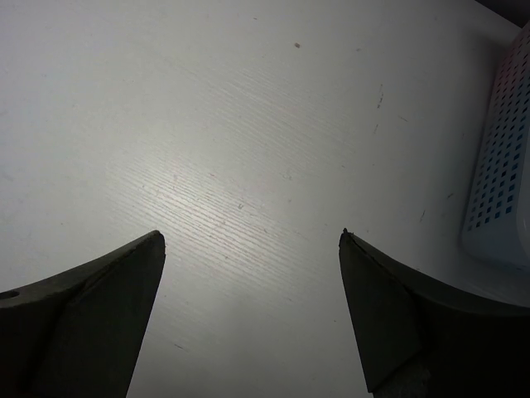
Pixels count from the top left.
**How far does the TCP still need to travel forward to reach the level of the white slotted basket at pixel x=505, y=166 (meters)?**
I'd say 0.127 metres.

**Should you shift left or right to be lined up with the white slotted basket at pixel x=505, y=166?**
From what I can see, right.

